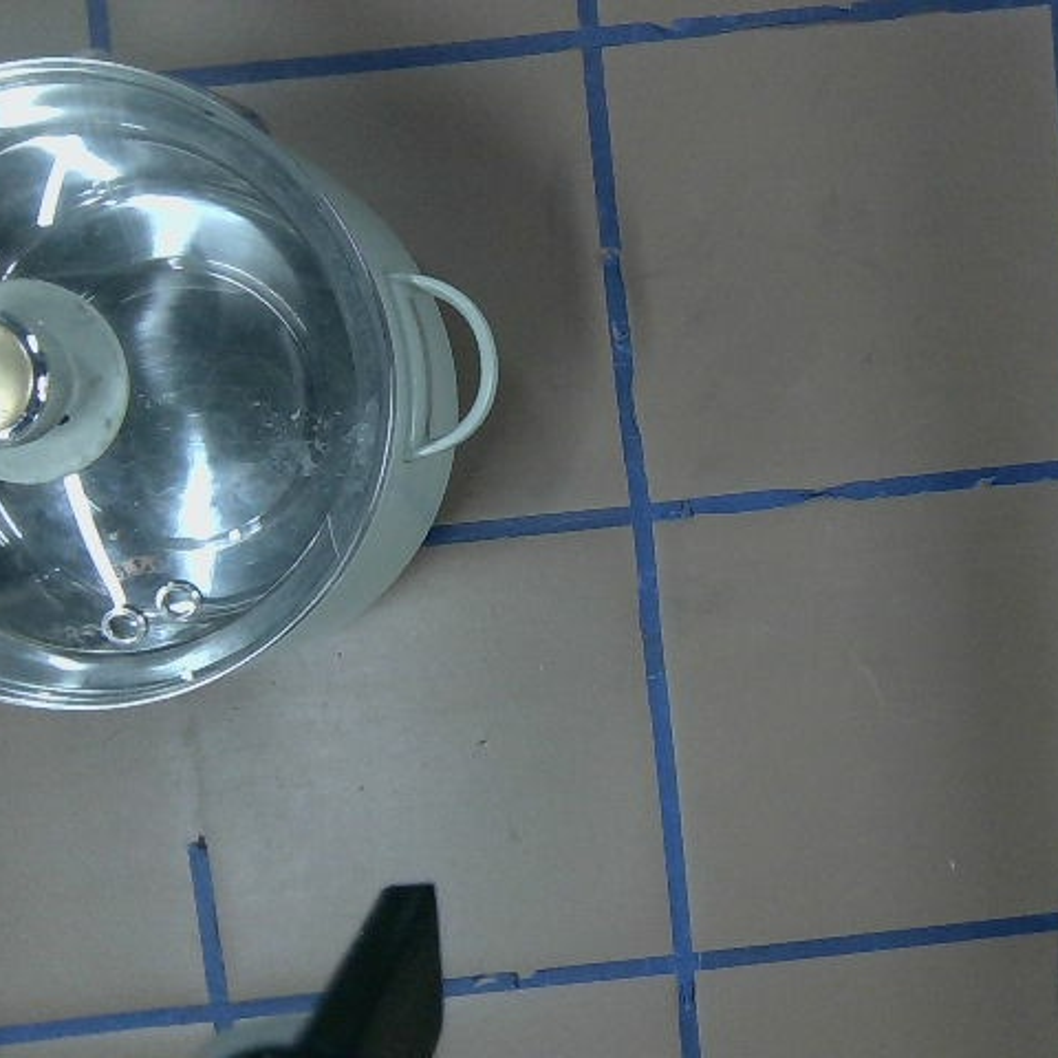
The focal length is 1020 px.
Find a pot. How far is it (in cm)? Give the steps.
Position in the image: (411, 499)
Edges: (228, 102), (228, 673)
Apparent span = 673 - 102 = 571 px
True span ≈ 21.5 cm
Depth = focal length * true span / apparent span = 1020 * 21.5 / 571 = 38.4 cm
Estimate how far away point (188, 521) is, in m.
0.433
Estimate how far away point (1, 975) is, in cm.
53.2
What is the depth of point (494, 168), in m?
0.508
